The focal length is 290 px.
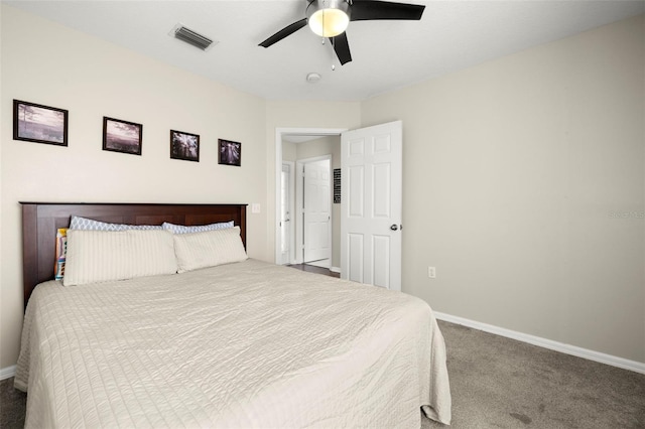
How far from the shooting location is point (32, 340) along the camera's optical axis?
1.35 metres

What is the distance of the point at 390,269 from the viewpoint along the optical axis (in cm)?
319

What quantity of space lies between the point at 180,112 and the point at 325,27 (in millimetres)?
1745

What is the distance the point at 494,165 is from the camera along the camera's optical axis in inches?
104

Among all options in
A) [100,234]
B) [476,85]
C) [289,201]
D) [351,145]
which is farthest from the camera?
[289,201]

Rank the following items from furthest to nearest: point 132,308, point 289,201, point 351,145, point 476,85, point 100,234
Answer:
point 289,201, point 351,145, point 476,85, point 100,234, point 132,308

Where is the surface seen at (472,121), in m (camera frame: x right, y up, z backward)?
(1.44, 0.90, -2.78)

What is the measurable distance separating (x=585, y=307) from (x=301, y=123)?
128 inches

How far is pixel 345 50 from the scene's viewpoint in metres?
2.05

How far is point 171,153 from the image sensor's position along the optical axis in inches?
107

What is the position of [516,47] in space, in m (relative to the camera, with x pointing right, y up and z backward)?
(1.64, 1.41, -2.43)

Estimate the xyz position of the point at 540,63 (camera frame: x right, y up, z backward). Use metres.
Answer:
(1.82, 1.25, -2.40)

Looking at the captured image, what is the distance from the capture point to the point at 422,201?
313 cm

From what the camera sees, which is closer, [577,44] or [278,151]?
[577,44]

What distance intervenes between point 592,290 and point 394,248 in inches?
62.9

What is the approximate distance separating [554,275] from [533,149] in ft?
3.46

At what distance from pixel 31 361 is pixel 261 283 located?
1082 mm

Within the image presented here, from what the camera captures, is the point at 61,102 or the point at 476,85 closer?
the point at 61,102

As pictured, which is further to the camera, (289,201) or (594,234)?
(289,201)

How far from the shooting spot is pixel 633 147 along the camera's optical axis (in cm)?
203

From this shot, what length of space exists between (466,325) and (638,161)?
1847 mm

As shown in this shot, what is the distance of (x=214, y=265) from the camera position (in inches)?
94.3

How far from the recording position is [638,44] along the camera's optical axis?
2020mm
